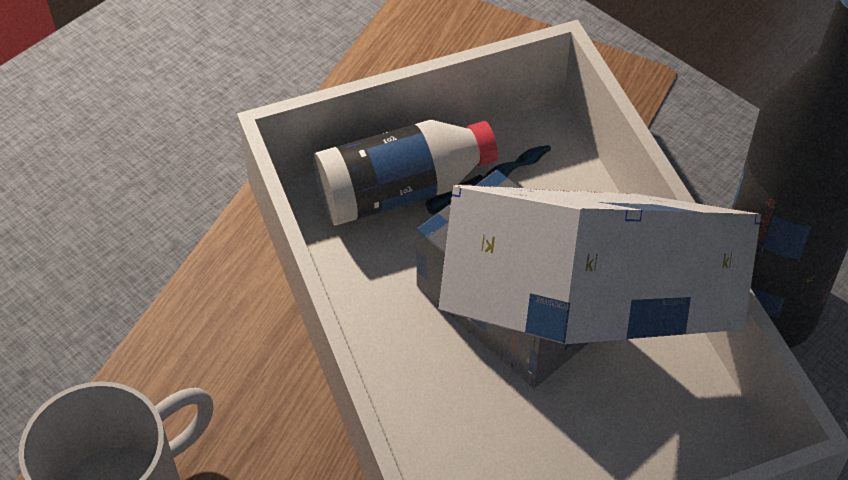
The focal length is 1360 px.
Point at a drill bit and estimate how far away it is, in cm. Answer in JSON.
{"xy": [503, 167], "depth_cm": 100.0}
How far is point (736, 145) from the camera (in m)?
1.030
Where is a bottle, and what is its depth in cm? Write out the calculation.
Location: (399, 167)
Endpoints: (320, 190), (494, 139)
Size in pixels = √((494 − 320)² + (190 − 139)²) = 181 px
Real size ≈ 12.9 cm
Distance = focal length × real size ÷ size in pixels = 1360 × 12.9 ÷ 181 = 96.9 cm
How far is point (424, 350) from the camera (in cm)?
91.5
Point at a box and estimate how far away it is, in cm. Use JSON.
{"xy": [596, 263], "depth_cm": 70.4}
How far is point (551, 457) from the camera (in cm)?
86.6
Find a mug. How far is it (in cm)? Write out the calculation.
Location: (108, 434)
Endpoints: (24, 430), (204, 430)
Size in pixels = 204 − 24 = 180 px
Real size ≈ 11.2 cm
Distance = focal length × real size ÷ size in pixels = 1360 × 11.2 ÷ 180 = 84.6 cm
